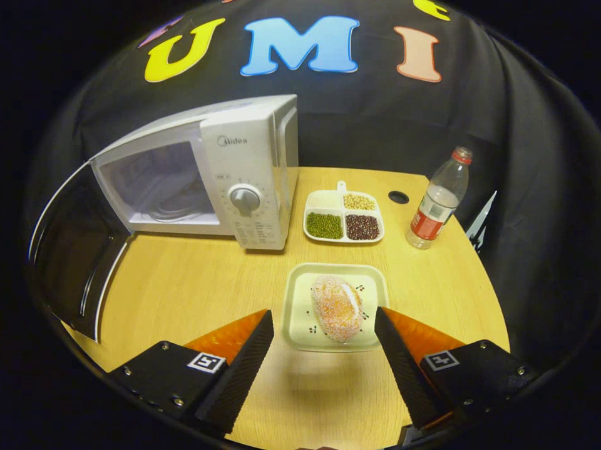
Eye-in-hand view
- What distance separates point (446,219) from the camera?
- about 10.6 inches
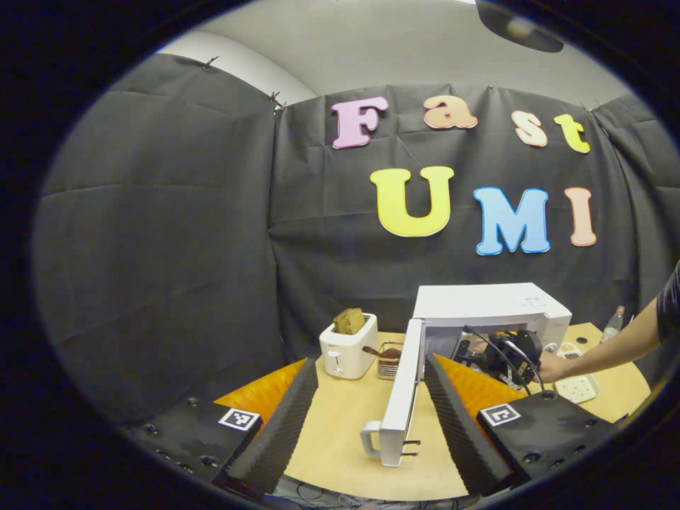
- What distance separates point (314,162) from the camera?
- about 38.2 inches
